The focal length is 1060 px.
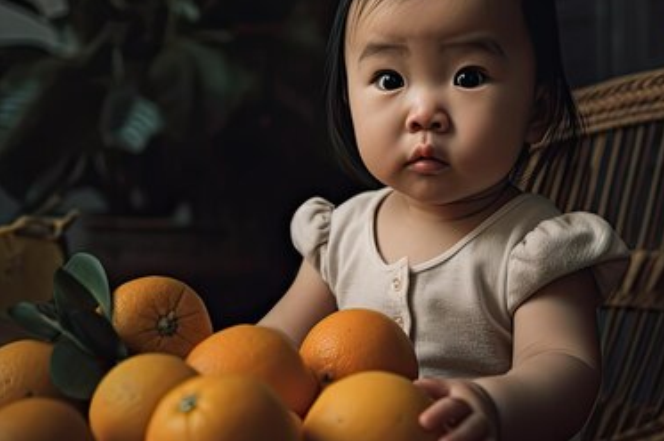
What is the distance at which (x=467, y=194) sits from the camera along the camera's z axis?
33.0 inches

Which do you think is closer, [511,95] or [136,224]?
[511,95]

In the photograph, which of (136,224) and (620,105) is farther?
(136,224)

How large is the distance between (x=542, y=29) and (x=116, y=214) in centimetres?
164

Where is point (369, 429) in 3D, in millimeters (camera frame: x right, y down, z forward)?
(20, 110, 560)

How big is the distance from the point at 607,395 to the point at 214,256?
1.11m

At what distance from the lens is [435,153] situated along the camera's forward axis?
812mm

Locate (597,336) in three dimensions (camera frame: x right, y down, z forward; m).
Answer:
(0.21, 0.09, 0.81)

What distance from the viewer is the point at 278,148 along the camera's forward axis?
7.48ft

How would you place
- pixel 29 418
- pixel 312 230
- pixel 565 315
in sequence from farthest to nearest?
pixel 312 230
pixel 565 315
pixel 29 418

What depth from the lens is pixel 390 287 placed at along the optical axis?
88cm

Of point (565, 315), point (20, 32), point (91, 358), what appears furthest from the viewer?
point (20, 32)

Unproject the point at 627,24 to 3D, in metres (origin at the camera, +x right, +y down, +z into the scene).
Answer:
(0.45, -0.30, 1.58)

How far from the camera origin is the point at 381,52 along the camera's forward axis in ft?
2.69

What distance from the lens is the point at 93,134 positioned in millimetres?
2136

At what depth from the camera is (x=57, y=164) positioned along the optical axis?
2148 mm

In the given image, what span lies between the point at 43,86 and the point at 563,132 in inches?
50.9

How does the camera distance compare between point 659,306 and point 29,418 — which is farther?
point 659,306

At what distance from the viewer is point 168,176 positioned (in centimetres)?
230

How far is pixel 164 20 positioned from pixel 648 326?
4.51 ft

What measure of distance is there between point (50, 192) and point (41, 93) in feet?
0.69

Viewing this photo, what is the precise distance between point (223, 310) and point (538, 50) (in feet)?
4.16

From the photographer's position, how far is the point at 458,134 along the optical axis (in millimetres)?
805
